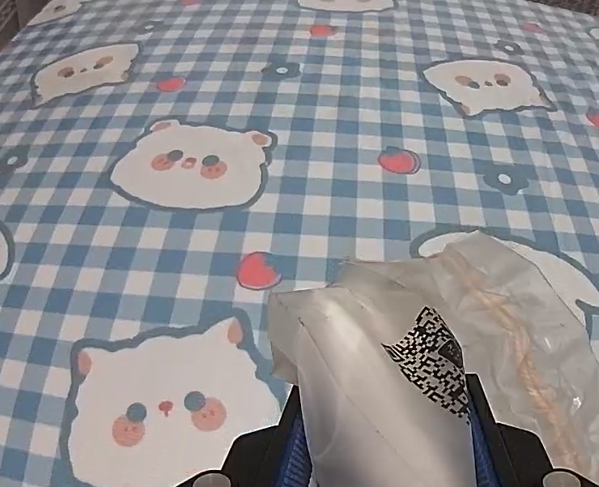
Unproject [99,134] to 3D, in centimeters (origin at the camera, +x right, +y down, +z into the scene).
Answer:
(-14.5, -7.8, 33.1)

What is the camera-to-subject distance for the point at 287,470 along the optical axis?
0.270ft

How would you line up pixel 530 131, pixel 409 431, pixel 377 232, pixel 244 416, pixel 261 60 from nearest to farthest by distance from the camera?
pixel 409 431
pixel 244 416
pixel 377 232
pixel 530 131
pixel 261 60

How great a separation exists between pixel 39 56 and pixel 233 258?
337 millimetres

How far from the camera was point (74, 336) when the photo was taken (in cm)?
23.1

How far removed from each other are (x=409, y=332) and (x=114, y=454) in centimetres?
15.4

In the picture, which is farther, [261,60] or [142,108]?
[261,60]

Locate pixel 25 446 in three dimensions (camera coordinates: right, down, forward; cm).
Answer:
(-13.3, 9.0, 19.4)

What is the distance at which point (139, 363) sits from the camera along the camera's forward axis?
22.2 cm

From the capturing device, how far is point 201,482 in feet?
0.244

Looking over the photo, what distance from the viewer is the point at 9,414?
0.204 metres

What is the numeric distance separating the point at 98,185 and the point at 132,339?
116mm

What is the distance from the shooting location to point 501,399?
10.5 cm

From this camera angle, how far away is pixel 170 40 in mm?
414

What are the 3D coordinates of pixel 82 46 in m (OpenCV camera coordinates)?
(-0.215, -0.188, 0.422)

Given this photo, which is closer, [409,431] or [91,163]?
[409,431]

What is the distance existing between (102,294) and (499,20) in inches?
17.73

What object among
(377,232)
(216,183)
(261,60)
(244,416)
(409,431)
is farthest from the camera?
(261,60)

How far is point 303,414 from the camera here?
10.2 cm

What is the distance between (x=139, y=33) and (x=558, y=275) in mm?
410

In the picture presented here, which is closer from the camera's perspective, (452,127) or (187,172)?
(187,172)

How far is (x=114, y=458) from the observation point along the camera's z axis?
193mm

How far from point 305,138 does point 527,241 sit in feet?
0.503
